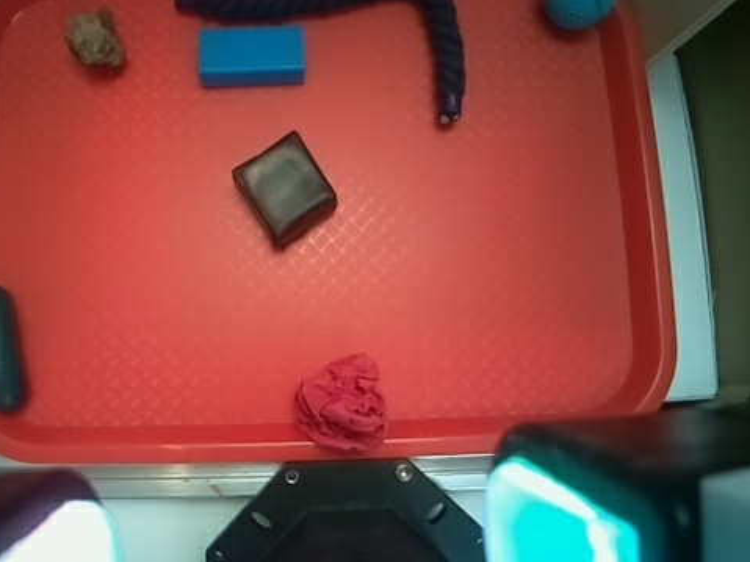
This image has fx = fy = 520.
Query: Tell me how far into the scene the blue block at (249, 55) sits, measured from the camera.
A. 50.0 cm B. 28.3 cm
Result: B
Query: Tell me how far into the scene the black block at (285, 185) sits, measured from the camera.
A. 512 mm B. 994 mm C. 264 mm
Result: C
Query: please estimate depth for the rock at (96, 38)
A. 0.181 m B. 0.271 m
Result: B
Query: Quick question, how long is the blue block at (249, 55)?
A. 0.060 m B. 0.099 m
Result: A
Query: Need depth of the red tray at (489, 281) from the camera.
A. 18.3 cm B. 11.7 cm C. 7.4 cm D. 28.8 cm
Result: D
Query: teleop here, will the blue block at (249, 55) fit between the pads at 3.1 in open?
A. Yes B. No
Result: A
